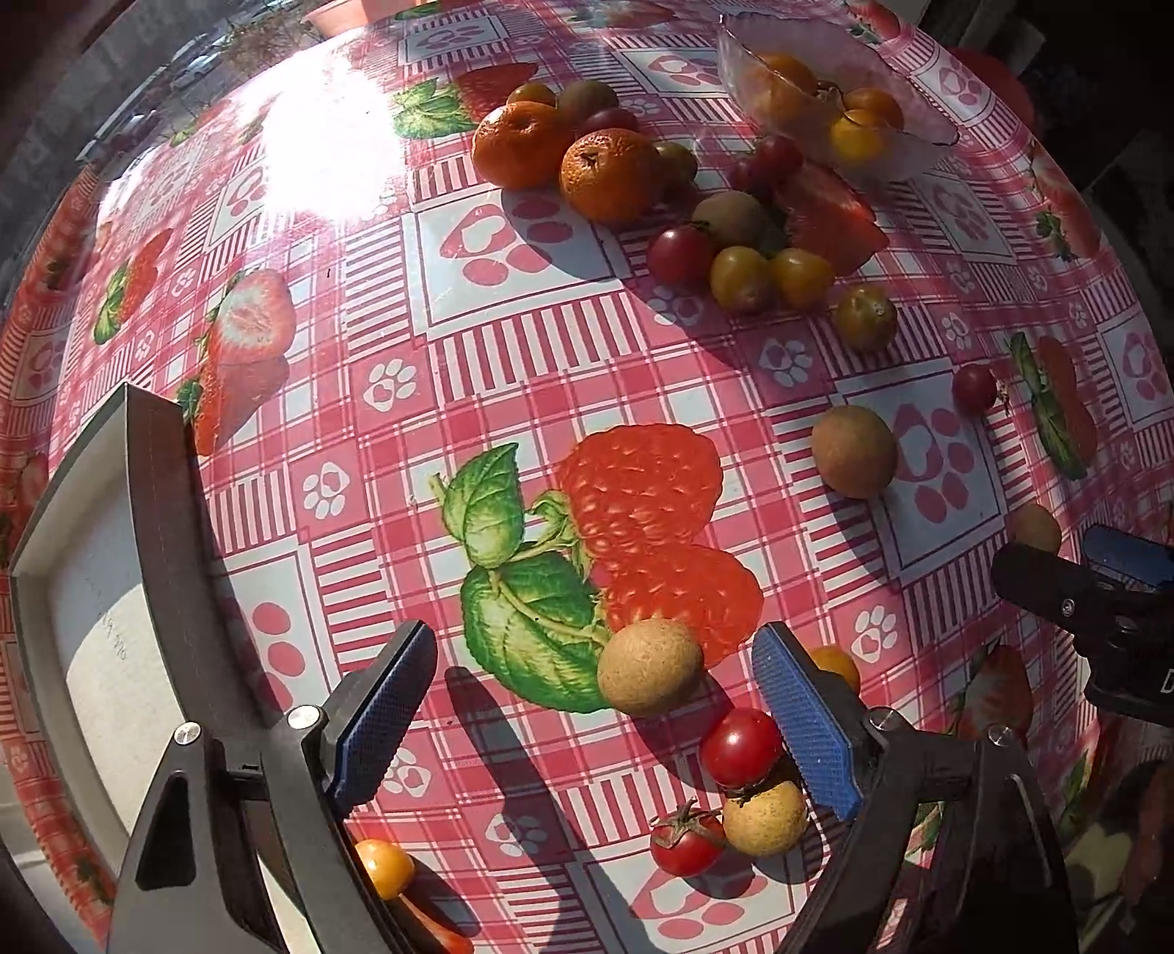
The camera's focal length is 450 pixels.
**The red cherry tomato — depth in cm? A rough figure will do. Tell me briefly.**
Along the camera's viewing axis, the red cherry tomato is 10 cm out.

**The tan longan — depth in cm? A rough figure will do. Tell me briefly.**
Along the camera's viewing axis, the tan longan is 10 cm out.

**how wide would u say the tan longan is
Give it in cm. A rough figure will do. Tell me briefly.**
The tan longan is roughly 3 cm across.

